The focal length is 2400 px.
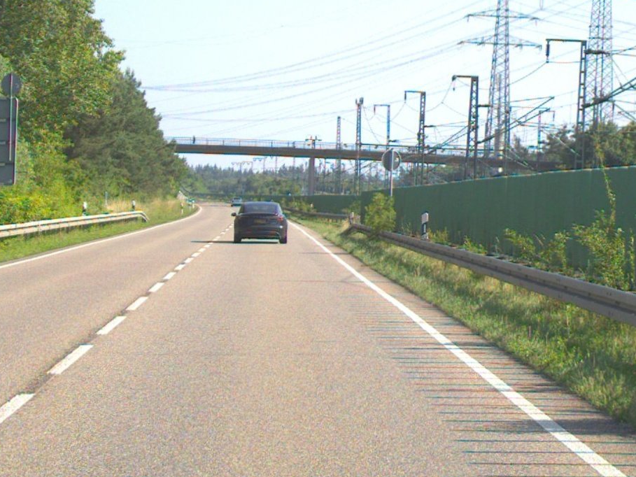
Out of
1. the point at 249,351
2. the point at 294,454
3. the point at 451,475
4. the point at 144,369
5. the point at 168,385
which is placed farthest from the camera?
the point at 249,351

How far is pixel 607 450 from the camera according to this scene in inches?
584

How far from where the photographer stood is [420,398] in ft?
59.8

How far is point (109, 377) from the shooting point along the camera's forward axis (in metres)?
19.8

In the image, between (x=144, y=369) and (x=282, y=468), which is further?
(x=144, y=369)

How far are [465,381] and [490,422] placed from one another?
10.9ft

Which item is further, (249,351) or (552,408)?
(249,351)

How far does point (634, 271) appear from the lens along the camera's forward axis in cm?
2466

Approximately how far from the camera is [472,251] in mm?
43988

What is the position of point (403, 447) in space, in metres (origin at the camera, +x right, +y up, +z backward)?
(0.53, -1.28, -14.80)

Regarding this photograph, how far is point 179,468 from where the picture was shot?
1334 cm

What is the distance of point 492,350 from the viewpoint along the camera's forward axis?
958 inches

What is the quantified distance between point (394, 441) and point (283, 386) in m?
4.12

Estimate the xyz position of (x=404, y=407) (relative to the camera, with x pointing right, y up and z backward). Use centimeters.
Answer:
(63, -122, -1749)

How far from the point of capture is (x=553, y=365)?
862 inches

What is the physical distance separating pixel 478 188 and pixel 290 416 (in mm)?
28987

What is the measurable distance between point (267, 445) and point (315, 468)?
1162 mm

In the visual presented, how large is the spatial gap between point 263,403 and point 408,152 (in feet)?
168

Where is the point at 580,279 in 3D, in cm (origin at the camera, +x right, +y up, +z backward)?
(300, -46, -2746)

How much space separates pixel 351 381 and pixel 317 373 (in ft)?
2.78

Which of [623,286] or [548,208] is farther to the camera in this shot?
[548,208]

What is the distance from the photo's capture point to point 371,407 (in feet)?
57.3

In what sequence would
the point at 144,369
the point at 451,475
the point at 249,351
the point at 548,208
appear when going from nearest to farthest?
the point at 451,475 → the point at 144,369 → the point at 249,351 → the point at 548,208
